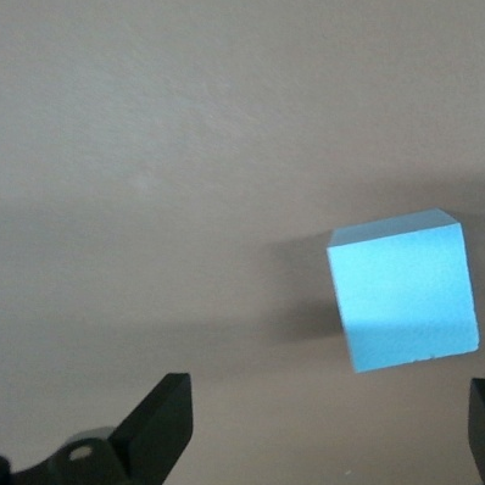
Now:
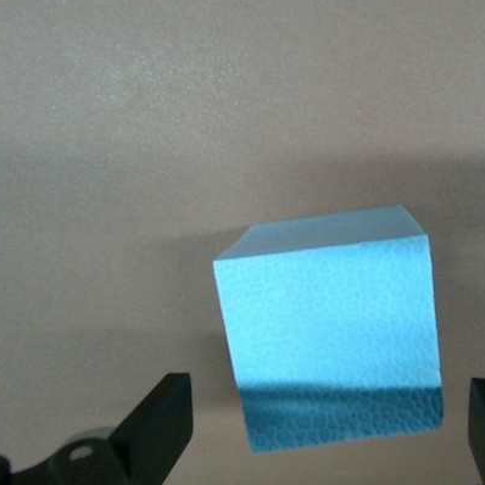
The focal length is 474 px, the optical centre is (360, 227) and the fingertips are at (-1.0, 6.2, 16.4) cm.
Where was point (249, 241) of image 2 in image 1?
[340, 237]
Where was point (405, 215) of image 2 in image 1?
[441, 213]
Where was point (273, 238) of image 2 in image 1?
[356, 234]
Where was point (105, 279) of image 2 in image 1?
[232, 275]
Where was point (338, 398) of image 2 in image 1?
[410, 333]
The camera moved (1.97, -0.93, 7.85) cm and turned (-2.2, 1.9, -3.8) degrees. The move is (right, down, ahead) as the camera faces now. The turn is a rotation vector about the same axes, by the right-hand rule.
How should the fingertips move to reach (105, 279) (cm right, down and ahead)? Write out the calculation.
Match in image 1: (232, 275)
Lens distortion: small
Without the rotation = (232, 275) rotated by (2.2, -1.9, 3.8) degrees = (213, 248)
Disparity in x = 213 - 105 = 108 px
Pixels from centre = 213 - 360 = -147 px
Depth = (focal length * move right - pixels from centre * move ahead) / disparity = (474 * 1.97 - (-147) * 7.85) / 108 = (933.78 - (-1153.95)) / 108 = 2087.73 / 108 = 19.3 cm
Right of the camera = (x - centre x) * depth / focal length = (105 - 360) * 19.3 / 474 = -10.4 cm
Down from the camera = (y - centre y) * depth / focal length = (279 - 227) * 19.3 / 474 = 2.1 cm
From the fingertips = (right, down, depth) - fingertips = (-10.4, 2.1, 19.3) - (-1.0, 6.2, 16.4) = (-9.4, -4.1, 2.9) cm
Between the fingers? no
